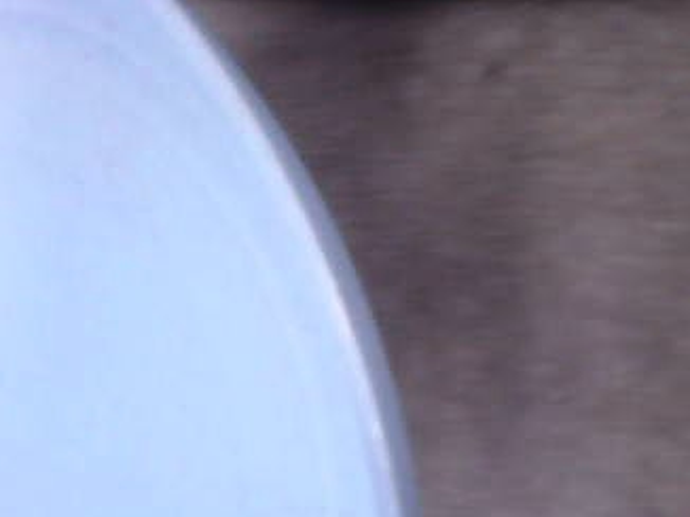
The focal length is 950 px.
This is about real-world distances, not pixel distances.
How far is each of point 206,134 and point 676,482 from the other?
0.134 meters

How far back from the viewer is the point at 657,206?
0.220m

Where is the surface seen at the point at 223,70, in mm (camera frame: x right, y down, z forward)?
(-12, -19, 102)

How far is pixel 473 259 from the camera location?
241 mm

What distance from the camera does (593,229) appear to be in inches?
8.91

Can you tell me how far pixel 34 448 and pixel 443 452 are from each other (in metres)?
0.100

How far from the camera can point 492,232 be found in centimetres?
24.0

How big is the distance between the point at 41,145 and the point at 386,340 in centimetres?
11.5

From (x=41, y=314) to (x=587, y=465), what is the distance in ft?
0.406

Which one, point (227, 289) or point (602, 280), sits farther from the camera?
point (602, 280)

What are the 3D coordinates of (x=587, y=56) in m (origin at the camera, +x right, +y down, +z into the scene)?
(0.059, -0.049, 0.236)

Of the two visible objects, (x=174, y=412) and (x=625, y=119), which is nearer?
(x=174, y=412)

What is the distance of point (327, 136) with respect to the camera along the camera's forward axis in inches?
10.65

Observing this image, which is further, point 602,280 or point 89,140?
point 602,280

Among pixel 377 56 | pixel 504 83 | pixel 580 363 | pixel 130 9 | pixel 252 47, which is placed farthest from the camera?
pixel 252 47

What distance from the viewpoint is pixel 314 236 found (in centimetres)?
9.9

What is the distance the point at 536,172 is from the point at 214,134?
124 mm

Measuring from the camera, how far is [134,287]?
151 mm

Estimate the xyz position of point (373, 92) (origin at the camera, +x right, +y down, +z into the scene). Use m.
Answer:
(0.008, -0.045, 0.266)

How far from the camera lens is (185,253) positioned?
142mm

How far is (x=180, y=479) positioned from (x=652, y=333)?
116 mm

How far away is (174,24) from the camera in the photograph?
0.105 metres

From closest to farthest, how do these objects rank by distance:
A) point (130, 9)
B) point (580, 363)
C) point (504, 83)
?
point (130, 9)
point (580, 363)
point (504, 83)
